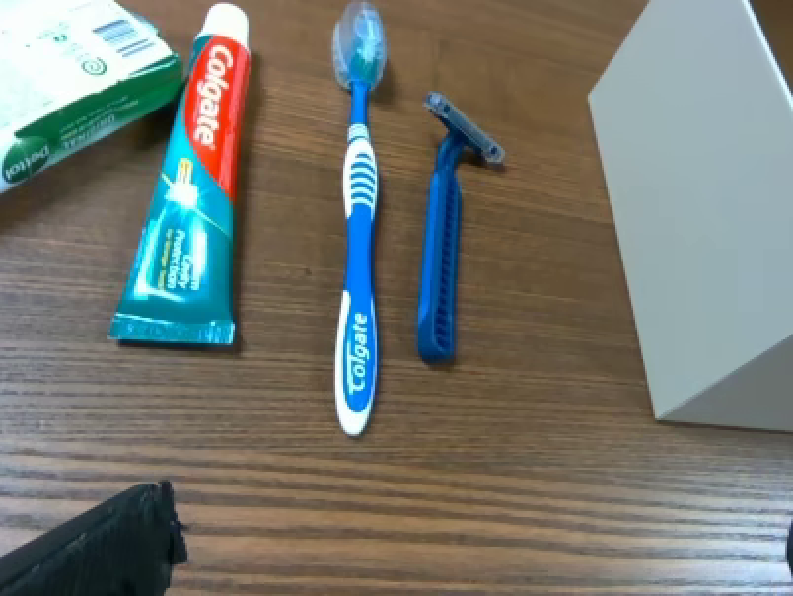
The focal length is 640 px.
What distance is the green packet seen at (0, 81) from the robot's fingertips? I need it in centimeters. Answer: About 19.7 centimeters
